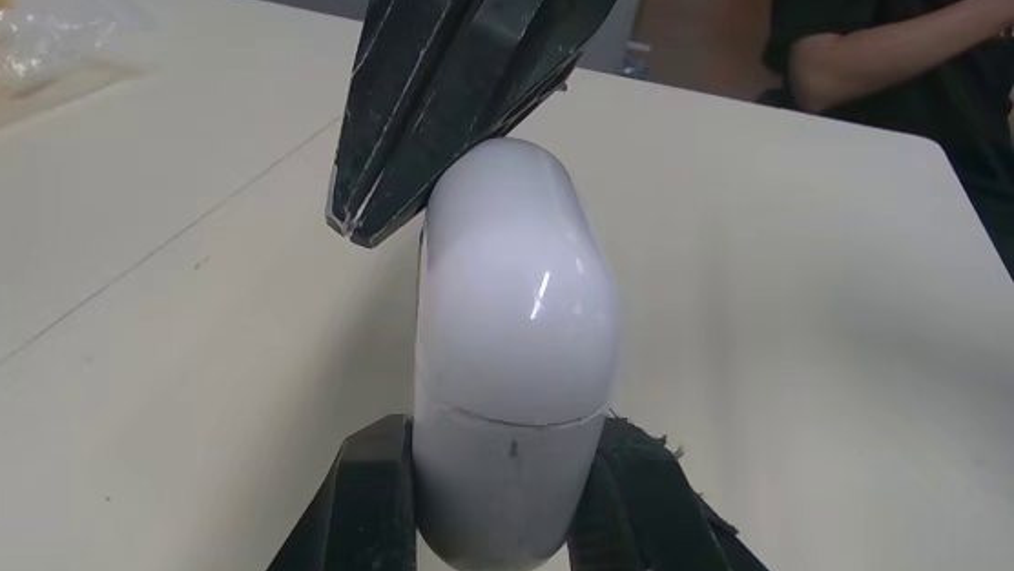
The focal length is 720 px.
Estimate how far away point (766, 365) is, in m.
0.289
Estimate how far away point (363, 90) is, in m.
0.086
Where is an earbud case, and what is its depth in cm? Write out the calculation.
Location: (515, 363)
Edges: (414, 353), (614, 365)
Span in the image = sqrt((614 - 414)**2 + (365 - 353)**2) = 200 px
True span ~ 2.0 cm
Distance = focal length * true span / span in the image = 720 * 2.0 / 200 = 7.2 cm
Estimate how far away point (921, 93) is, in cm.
89.1
